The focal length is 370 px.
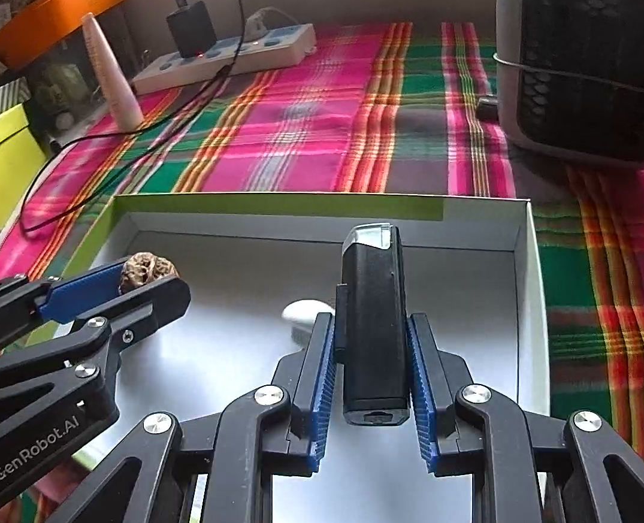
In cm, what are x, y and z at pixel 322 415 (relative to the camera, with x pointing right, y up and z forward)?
(-0.1, -3.6, 8.2)

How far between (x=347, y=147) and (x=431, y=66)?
0.141 m

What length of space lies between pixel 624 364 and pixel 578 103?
135mm

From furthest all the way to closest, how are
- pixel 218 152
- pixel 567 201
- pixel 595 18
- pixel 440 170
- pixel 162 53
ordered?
pixel 162 53
pixel 218 152
pixel 440 170
pixel 567 201
pixel 595 18

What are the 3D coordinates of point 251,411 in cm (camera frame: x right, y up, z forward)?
(-1.6, -3.3, 7.6)

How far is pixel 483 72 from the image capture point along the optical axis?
0.886 ft

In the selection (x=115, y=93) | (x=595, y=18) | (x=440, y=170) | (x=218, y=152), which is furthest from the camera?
(x=115, y=93)

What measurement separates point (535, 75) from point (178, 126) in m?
0.311

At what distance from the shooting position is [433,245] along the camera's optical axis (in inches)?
6.58

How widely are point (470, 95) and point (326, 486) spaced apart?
275 millimetres

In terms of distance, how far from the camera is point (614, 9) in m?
0.100

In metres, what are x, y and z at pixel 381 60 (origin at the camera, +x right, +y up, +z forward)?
(0.054, 0.195, 0.317)

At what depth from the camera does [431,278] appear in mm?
162

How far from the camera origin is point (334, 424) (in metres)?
0.135

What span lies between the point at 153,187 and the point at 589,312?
0.977ft

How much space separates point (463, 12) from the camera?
1.250ft

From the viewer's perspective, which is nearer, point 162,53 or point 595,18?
point 595,18

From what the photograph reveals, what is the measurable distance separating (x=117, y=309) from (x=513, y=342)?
0.507 ft

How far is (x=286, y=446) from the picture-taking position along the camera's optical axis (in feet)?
0.233

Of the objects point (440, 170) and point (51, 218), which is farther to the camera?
point (51, 218)

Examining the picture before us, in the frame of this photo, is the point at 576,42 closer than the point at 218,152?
Yes

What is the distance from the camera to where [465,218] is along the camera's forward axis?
149 millimetres

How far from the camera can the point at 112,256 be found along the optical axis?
0.703ft
